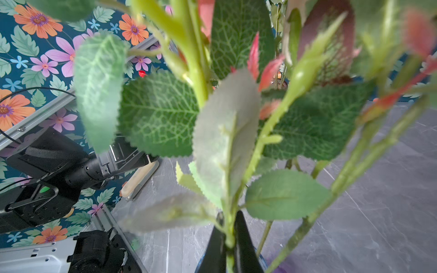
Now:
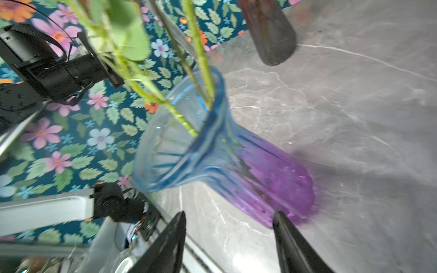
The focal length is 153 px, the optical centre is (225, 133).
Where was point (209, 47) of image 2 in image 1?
hidden
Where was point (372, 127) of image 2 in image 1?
[343, 261]
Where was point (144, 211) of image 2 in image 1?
[122, 264]
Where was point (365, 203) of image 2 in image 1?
out of view
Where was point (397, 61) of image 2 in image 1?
[365, 209]
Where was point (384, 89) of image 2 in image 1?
[354, 229]
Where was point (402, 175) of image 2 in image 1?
out of view
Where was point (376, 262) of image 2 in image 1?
out of view
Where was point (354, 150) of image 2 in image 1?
out of view
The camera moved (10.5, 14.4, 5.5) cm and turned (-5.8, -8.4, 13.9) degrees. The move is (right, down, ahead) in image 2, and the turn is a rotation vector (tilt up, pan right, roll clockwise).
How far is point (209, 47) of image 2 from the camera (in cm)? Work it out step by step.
In image 1: hidden, so can't triangulate
Estimated depth: about 81.7 cm
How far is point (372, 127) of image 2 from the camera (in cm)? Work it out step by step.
In image 1: (343, 261)
Lens distortion: small, but non-square pixels can throw off triangulation
Estimated depth: about 22.0 cm
